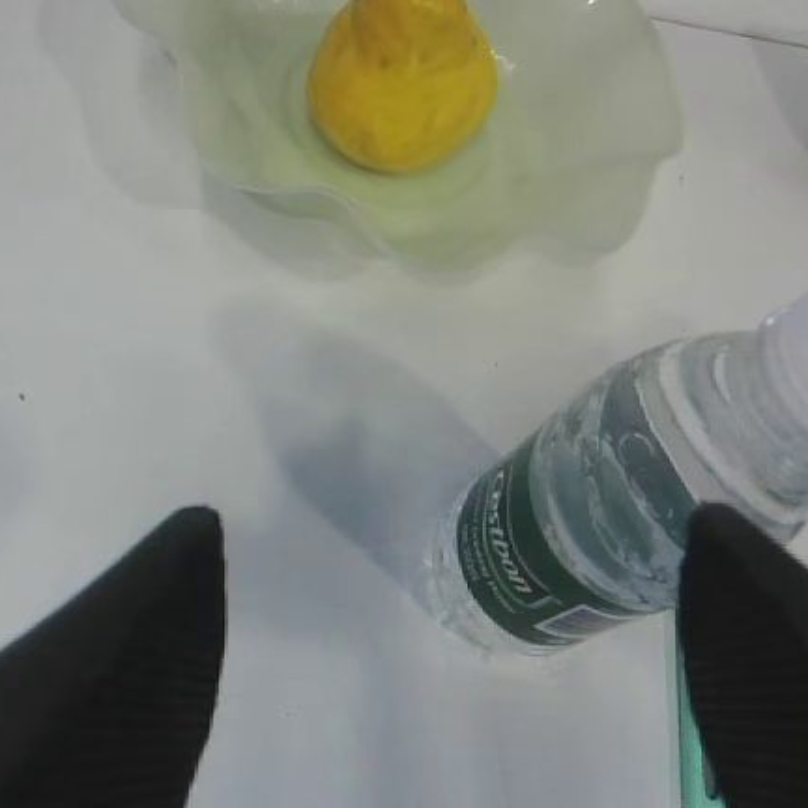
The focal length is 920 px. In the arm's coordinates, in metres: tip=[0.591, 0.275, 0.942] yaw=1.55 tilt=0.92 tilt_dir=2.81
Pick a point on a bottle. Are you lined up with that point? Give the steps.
Bottle: at (560, 547)
Where the gripper would land if it went straight down: (214, 713)
Offset right in the picture ≈ 0.066 m
Offset up in the picture ≈ 0.033 m
Picture right, in the arm's axes = (cos(yaw), sin(yaw)) = (cos(1.55), sin(1.55)) = (0.021, 1.000)
Picture up, in the arm's axes = (-sin(yaw), cos(yaw)) = (-1.000, 0.021)
Move = offset right * picture right + offset up * picture up = 0.066 * (0.021, 1.000) + 0.033 * (-1.000, 0.021) = (-0.032, 0.067) m
Target = tip + move = (0.591, 0.275) + (-0.032, 0.067) = (0.559, 0.342) m
Length of the move = sqrt((-0.032)^2 + 0.067^2) = 0.074 m
Lined up (within 0.02 m)? 0.074 >= 0.02, so no
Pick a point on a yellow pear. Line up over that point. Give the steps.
Yellow pear: at (403, 77)
Where the gripper would land if it went straight down: (214, 713)
Offset right in the picture ≈ 0.032 m
Offset up in the picture ≈ 0.208 m
Picture right, in the arm's axes = (cos(yaw), sin(yaw)) = (cos(1.55), sin(1.55)) = (0.021, 1.000)
Picture up, in the arm's axes = (-sin(yaw), cos(yaw)) = (-1.000, 0.021)
Move = offset right * picture right + offset up * picture up = 0.032 * (0.021, 1.000) + 0.208 * (-1.000, 0.021) = (-0.207, 0.036) m
Target = tip + move = (0.591, 0.275) + (-0.207, 0.036) = (0.384, 0.311) m
Length of the move = sqrt((-0.207)^2 + 0.036^2) = 0.210 m
Lined up already (within 0.02 m)? 0.210 >= 0.02, so no
